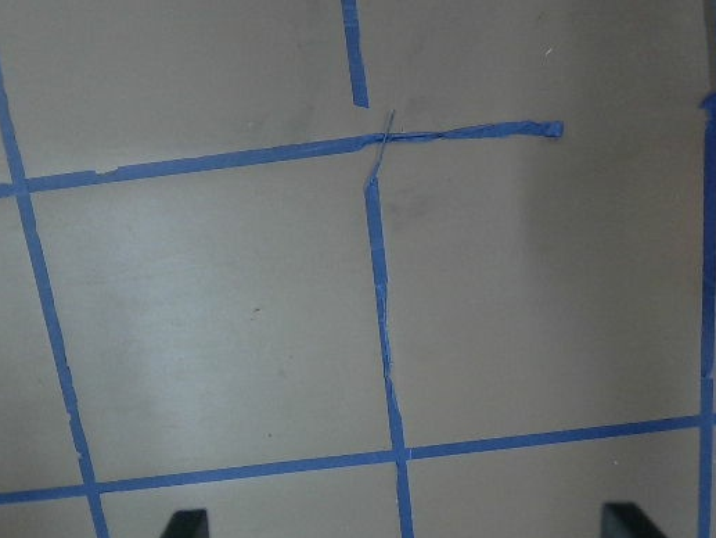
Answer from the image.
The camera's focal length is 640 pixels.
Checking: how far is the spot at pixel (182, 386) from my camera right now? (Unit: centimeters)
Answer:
Around 48.0 cm.
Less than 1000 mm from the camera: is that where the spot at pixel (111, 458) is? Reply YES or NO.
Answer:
YES.
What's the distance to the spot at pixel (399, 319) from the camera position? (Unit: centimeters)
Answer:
Around 47.1 cm.
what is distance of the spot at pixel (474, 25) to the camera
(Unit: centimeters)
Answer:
Around 43.1 cm.
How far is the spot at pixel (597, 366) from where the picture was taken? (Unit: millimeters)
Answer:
Around 479 mm.
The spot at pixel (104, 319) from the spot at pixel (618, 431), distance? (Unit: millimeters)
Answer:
Around 396 mm.
